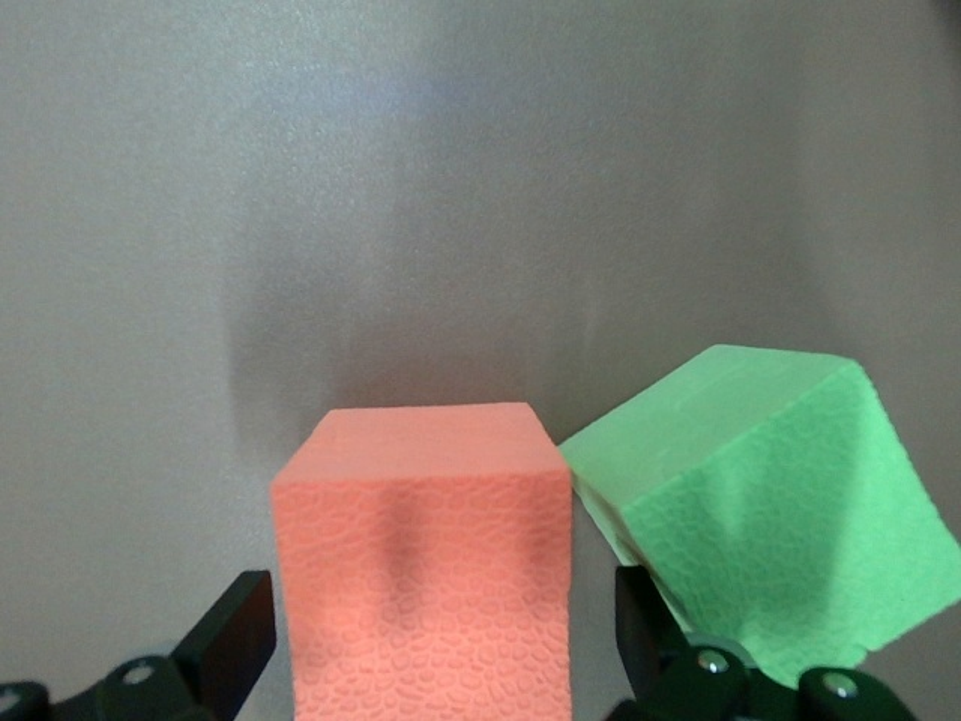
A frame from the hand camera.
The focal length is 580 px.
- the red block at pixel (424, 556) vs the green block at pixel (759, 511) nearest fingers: The red block
